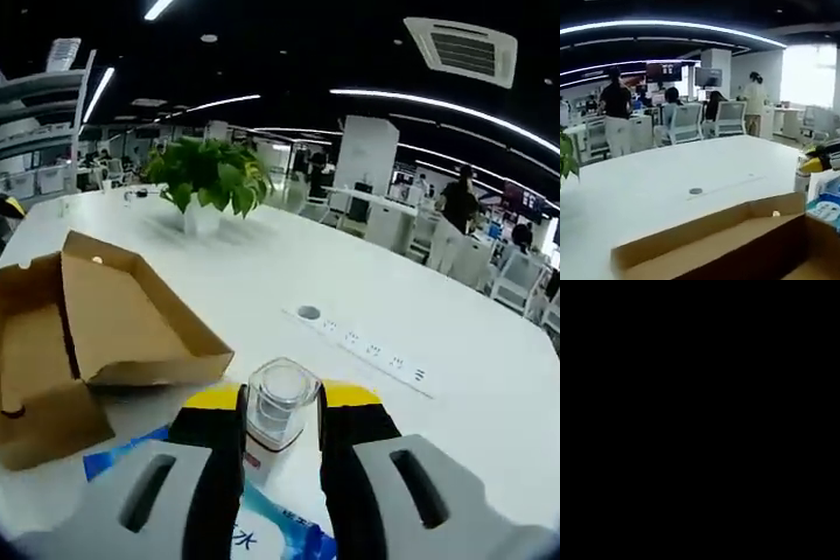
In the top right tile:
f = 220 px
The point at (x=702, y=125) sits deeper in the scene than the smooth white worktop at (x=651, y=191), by 2.6 meters.
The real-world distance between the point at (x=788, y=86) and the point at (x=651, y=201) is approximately 5.1 meters.
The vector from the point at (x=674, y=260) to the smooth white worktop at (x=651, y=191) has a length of 0.4 meters.
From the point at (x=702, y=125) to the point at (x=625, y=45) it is 3.6 meters.
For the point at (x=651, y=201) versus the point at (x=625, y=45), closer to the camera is the point at (x=651, y=201).
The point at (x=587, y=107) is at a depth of 5.4 meters.
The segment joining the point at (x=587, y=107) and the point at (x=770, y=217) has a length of 6.1 meters.
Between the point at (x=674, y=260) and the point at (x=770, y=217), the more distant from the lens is the point at (x=770, y=217).
